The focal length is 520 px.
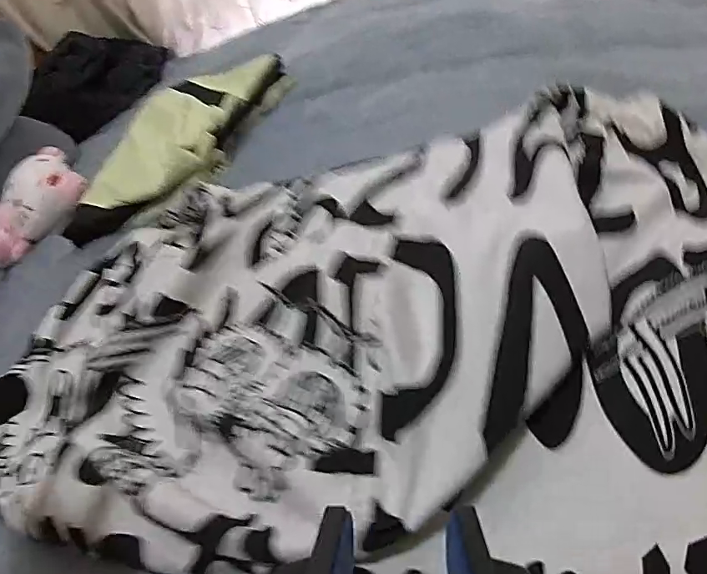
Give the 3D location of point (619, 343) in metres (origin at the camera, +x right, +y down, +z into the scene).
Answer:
(0.108, 0.020, 0.189)

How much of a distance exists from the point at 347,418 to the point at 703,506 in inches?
5.40

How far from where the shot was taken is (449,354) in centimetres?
19.7

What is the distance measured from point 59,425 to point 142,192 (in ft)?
1.038

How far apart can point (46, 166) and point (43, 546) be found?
687mm

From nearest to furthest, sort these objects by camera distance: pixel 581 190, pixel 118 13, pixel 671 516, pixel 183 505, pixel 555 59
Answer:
pixel 671 516, pixel 183 505, pixel 581 190, pixel 555 59, pixel 118 13

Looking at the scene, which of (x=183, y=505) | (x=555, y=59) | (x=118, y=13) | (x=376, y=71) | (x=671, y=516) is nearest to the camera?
(x=671, y=516)

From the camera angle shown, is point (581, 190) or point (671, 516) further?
point (581, 190)

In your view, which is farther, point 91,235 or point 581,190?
point 91,235

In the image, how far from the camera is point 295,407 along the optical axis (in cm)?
21.0

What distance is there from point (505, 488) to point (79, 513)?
22.5 centimetres

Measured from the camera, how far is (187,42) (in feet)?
4.342

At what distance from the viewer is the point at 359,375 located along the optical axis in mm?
206

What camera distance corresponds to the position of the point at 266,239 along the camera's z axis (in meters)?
0.313

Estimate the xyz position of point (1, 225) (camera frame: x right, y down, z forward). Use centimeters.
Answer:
(-59.9, -13.6, 72.4)

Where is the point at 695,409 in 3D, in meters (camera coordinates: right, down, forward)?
(0.126, 0.040, 0.154)

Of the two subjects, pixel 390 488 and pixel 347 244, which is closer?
pixel 390 488

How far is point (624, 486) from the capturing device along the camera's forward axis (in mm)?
146

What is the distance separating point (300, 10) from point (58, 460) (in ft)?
3.952

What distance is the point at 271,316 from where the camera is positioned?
0.258 metres

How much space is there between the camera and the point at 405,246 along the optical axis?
24.8cm

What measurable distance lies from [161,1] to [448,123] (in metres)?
1.244

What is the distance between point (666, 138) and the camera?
0.254 metres
